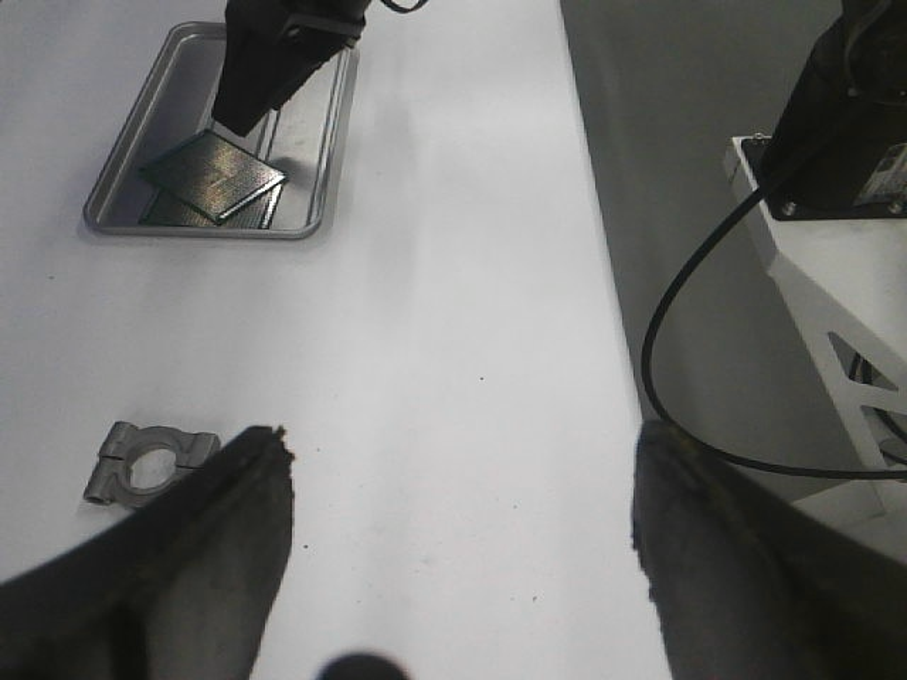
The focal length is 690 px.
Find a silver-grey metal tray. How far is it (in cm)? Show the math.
Pixel: (298, 138)
Endpoints: (126, 121), (338, 164)
Apparent span = √((338 − 126)² + (164 − 121)²) = 216 px
Real span ≈ 15.1 cm
Depth = focal length × real span / apparent span = 690 × 15.1 / 216 = 48.2 cm
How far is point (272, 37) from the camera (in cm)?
37.4
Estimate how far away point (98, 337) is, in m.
0.39
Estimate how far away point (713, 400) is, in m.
1.23
